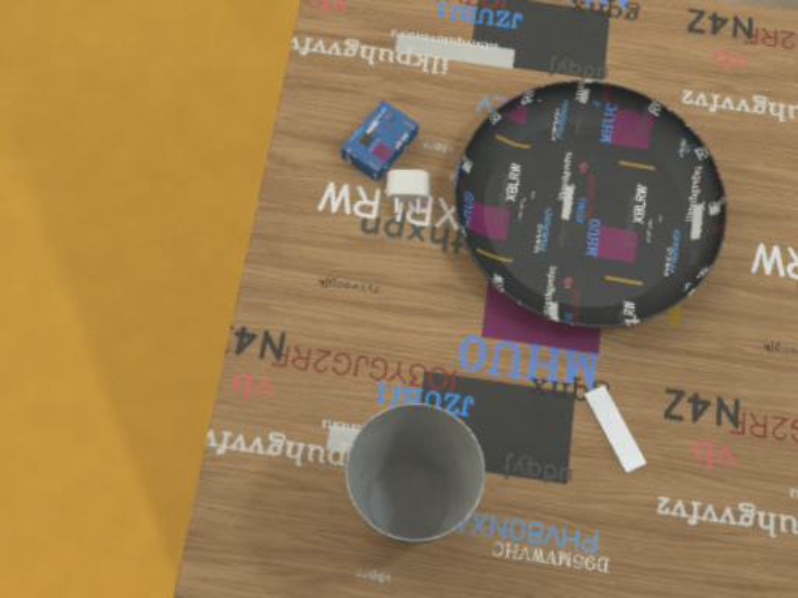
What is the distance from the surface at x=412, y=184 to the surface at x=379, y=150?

About 1.7 inches

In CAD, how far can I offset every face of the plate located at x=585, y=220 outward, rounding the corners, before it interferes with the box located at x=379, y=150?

About 2.0 inches

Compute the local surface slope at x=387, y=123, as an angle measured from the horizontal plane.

About 0°

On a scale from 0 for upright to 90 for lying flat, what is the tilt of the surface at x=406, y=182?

About 90°

